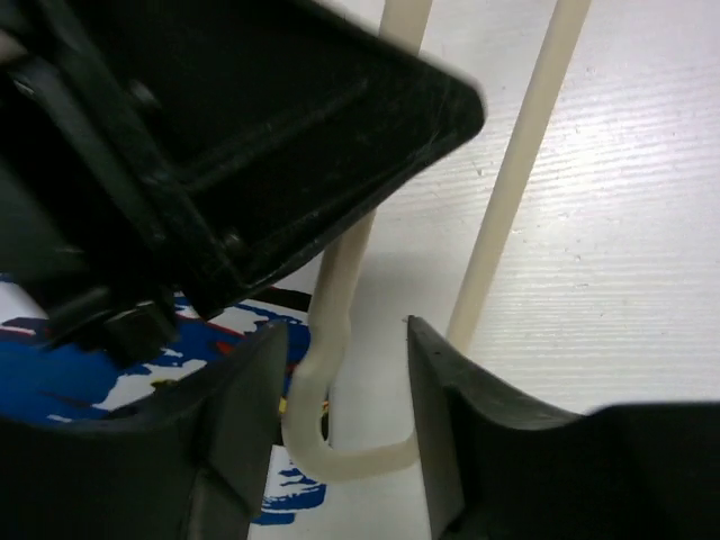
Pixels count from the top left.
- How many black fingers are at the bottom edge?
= Two fingers
- I want to know how far the spot at pixel (376, 70) is from the camera. Answer in centimeters. Number only.
= 9.9
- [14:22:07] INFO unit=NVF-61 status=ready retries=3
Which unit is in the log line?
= NVF-61
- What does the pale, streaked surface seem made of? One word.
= Wood
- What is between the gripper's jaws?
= The bent end of a cream-coloured, cord-like loop is between the jaws.
